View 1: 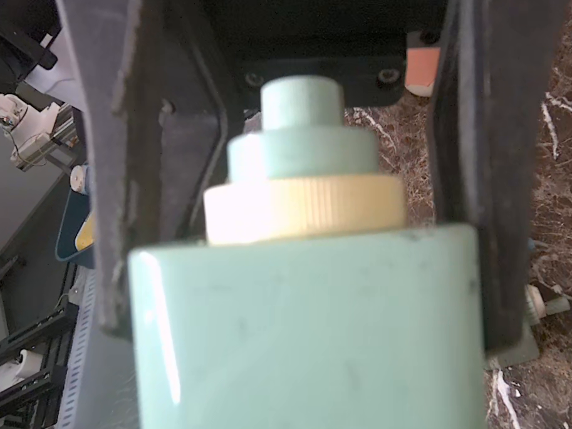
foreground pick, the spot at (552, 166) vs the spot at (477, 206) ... The spot at (477, 206).
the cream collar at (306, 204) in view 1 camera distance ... 6 cm.
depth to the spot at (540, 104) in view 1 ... 7 cm.
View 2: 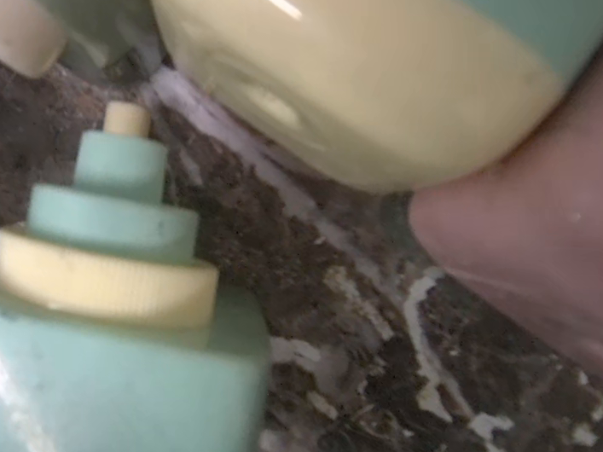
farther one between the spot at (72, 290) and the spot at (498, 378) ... The spot at (498, 378).
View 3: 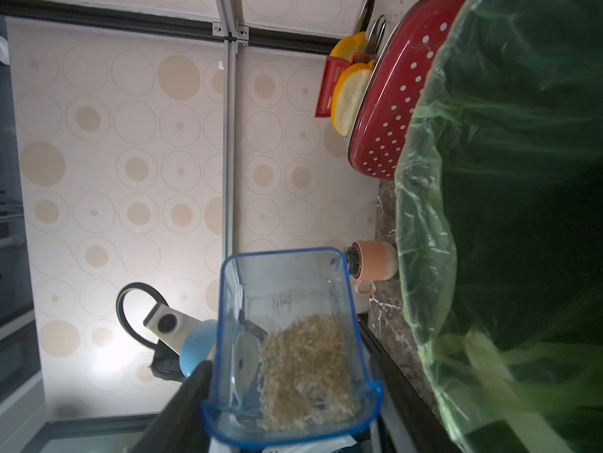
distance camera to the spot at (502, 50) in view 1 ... 7 cm.
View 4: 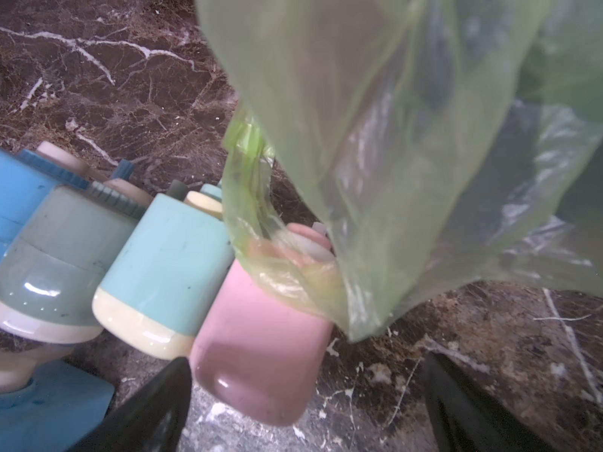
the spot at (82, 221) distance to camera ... 13 cm.
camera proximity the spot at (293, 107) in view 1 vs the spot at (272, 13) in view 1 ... The spot at (293, 107) in view 1.
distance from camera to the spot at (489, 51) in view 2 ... 7 cm.
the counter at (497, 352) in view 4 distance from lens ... 16 cm.
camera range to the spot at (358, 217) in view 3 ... 80 cm.
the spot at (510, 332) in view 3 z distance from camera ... 14 cm.
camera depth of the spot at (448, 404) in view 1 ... 6 cm.
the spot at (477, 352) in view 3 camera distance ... 13 cm.
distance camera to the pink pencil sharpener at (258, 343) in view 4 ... 10 cm.
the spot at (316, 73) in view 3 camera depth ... 72 cm.
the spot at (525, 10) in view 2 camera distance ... 7 cm.
